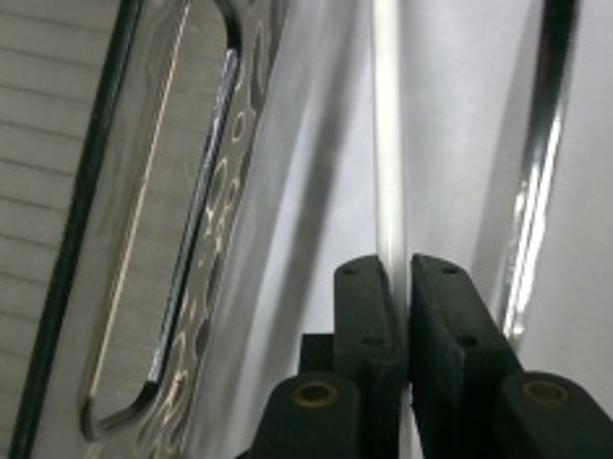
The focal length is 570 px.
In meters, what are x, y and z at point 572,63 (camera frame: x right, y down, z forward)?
(0.070, -0.044, 0.147)

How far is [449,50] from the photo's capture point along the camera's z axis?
0.153 m

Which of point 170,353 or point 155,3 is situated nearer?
point 155,3

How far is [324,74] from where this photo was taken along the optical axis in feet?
0.517

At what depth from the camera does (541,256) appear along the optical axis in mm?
143

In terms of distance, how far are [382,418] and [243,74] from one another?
9.2cm

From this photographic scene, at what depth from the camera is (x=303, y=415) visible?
0.217ft

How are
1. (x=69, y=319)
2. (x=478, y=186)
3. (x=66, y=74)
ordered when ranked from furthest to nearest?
(x=66, y=74), (x=478, y=186), (x=69, y=319)

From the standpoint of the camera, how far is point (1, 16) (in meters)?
0.173

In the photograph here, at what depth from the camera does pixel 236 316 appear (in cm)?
15.4

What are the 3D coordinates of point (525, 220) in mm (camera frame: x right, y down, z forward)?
(58, -2, 145)

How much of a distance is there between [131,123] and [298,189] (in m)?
0.072

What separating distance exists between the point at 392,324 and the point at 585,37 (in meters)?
0.109

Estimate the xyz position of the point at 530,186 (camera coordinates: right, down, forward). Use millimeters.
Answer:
(59, -11, 145)

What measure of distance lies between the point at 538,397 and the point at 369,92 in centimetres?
10.7

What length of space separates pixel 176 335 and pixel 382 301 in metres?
0.056

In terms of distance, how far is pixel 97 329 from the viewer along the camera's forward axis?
9.1 centimetres

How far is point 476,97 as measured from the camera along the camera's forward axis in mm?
150

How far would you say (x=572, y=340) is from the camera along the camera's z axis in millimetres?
140

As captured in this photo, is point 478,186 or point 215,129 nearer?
point 215,129

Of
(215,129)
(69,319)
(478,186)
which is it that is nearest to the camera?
(69,319)

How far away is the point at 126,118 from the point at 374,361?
51 mm

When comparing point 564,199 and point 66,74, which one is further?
point 66,74
